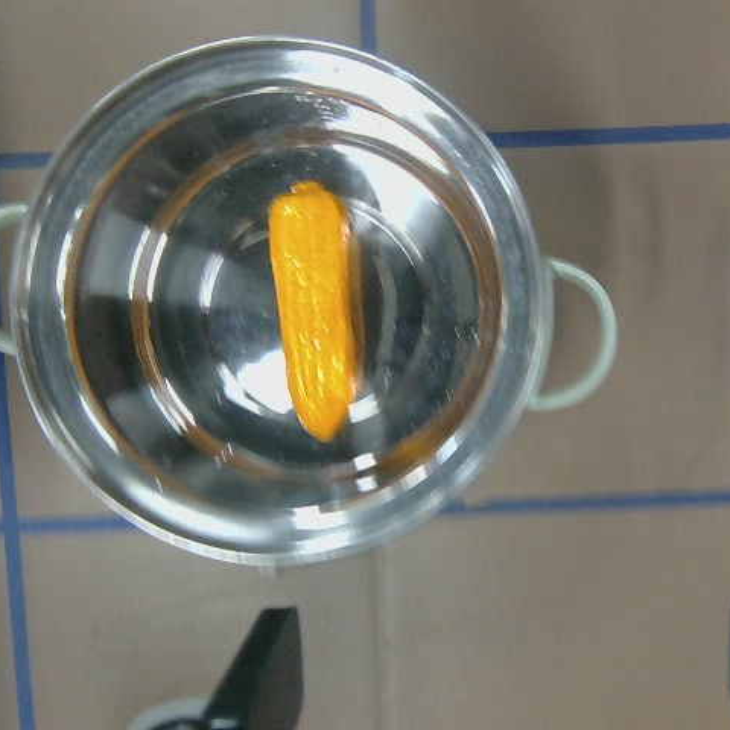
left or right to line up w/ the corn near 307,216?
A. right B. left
B
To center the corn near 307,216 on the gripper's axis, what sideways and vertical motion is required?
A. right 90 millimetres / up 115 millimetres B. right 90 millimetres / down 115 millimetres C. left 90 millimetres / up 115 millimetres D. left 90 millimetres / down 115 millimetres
C
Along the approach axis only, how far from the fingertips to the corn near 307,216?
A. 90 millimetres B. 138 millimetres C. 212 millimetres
C
